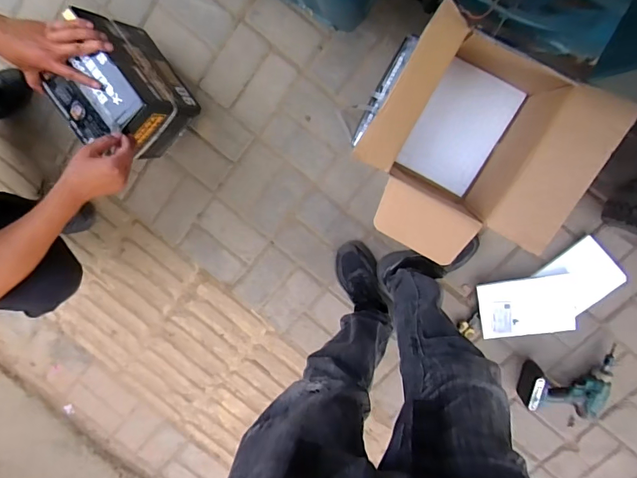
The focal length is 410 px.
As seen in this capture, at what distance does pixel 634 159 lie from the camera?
0.869m

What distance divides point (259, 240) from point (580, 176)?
768mm

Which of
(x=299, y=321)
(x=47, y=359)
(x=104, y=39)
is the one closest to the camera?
(x=104, y=39)

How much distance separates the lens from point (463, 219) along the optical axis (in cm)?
62.2

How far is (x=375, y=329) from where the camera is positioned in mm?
902

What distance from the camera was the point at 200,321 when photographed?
3.952ft

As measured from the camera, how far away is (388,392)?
1.145 m

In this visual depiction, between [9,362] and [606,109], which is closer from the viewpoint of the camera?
[606,109]

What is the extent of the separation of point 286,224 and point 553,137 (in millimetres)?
678

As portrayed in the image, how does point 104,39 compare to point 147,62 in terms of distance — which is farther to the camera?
point 147,62

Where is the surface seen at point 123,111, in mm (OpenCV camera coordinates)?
(-369, -243, 767)

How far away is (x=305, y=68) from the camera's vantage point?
983mm

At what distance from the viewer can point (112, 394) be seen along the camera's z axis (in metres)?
1.318

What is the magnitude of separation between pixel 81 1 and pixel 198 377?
3.487 ft

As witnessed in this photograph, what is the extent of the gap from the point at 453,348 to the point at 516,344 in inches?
20.51

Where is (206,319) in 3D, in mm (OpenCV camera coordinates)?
(-328, 232, 1201)

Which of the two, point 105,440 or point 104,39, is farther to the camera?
point 105,440

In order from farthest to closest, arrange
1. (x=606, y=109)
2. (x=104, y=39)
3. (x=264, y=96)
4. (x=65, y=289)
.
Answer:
(x=264, y=96)
(x=65, y=289)
(x=104, y=39)
(x=606, y=109)

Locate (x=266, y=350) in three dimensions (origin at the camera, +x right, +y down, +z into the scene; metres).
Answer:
(-0.151, 0.325, 1.206)

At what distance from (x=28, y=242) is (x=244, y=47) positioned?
637mm

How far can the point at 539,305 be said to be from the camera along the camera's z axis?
997 millimetres

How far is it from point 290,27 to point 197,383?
1.026 m

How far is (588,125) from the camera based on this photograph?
0.537m
